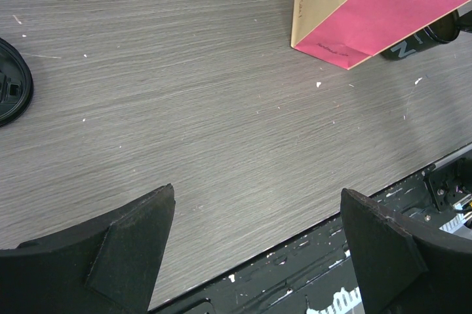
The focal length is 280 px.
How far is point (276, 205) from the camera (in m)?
0.38
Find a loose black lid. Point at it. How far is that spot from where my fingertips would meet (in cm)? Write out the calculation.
Where the fingertips would meet: at (256, 192), depth: about 14.9 cm
Loose black lid: at (0, 78), depth: about 26.4 cm
Forward = object depth - fingertip depth = 26.4 - 14.9 = 11.5 cm
Right of the fingertips: about -24.4 cm
Down from the fingertips: about -9.3 cm
Distance = sqrt(forward^2 + right^2 + down^2) = sqrt(11.5^2 + (-24.4)^2 + (-9.3)^2) = 28.5 cm
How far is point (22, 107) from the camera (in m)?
0.27
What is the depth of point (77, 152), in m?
0.29
